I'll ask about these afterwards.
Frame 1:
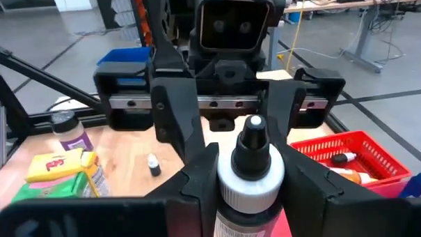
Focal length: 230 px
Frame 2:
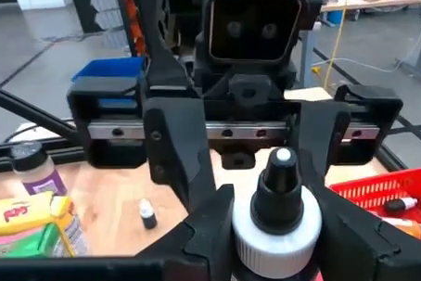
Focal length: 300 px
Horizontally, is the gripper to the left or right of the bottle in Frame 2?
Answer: right
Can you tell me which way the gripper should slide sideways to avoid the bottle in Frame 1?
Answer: right
